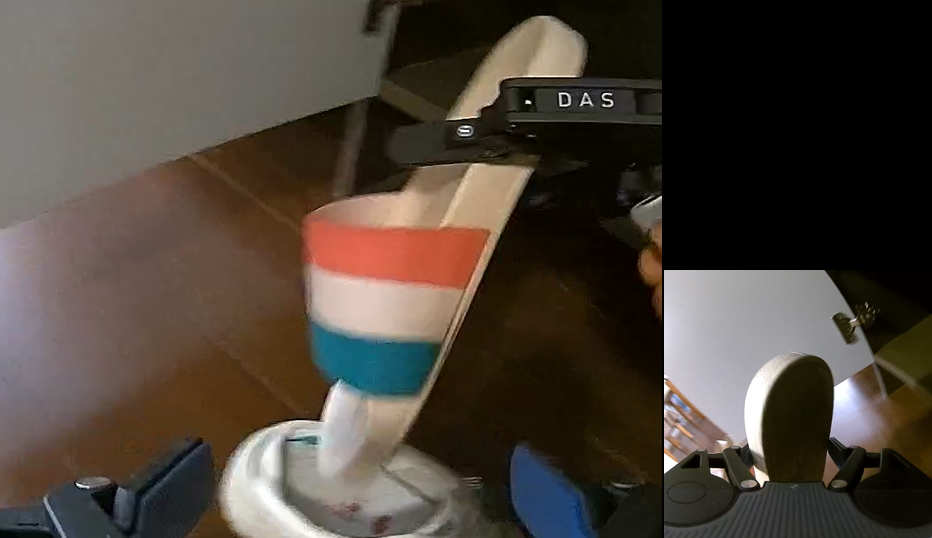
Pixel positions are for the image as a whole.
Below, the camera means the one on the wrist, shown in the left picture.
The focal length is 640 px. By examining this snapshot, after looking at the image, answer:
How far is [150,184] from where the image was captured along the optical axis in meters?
0.588

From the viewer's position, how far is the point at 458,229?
235 mm

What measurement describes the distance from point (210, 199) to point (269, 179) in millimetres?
69

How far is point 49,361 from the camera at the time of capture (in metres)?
0.420

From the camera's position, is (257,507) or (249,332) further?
(249,332)

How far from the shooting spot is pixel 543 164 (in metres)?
0.235

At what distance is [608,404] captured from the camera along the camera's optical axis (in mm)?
476

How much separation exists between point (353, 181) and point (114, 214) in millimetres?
228

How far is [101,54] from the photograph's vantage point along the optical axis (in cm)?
31.5

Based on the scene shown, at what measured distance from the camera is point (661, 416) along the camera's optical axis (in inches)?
18.48

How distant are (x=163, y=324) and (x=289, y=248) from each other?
5.41 inches

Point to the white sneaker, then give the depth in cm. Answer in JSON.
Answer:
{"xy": [347, 522], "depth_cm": 30.8}

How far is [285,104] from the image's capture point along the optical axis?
457 mm

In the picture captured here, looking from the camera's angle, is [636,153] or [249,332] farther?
[249,332]

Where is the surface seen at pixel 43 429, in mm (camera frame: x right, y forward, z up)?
(-188, 380, -100)

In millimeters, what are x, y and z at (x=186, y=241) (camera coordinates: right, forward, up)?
(-123, 541, 25)

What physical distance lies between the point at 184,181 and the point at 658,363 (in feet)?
1.534

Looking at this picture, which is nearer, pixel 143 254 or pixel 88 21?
pixel 88 21
